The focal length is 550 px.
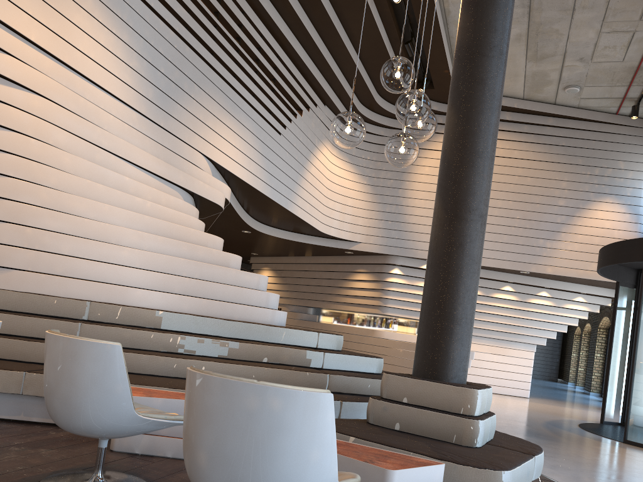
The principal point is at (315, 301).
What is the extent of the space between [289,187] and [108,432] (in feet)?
24.0

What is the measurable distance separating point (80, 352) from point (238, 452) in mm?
1152

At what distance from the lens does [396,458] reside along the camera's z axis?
2747 millimetres

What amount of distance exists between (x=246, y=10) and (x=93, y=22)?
312 cm

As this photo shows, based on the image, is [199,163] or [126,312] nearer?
[126,312]

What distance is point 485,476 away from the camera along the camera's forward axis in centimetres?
288

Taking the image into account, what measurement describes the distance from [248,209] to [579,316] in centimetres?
796

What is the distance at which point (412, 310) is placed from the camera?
1256 centimetres

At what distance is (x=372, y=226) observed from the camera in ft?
38.9

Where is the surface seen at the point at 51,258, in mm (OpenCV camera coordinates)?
(-2197, -350, 4608)

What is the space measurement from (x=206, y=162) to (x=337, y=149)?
5.01 metres

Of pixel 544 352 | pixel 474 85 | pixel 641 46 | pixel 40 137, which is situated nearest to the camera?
pixel 474 85

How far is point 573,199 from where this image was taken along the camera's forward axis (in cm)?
1143

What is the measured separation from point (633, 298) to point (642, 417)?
3.18 metres

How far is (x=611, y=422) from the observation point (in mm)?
9455

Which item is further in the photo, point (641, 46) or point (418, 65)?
point (641, 46)

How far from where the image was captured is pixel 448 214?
3807 millimetres

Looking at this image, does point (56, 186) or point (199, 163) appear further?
point (199, 163)

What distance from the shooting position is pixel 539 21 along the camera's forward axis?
859 cm

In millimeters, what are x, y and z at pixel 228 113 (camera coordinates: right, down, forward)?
(-1138, -2479, 7313)

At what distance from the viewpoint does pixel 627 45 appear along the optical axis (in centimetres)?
891

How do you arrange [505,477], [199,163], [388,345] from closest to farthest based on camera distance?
[505,477] → [199,163] → [388,345]

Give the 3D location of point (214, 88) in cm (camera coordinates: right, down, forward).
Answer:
(-126, -265, 692)
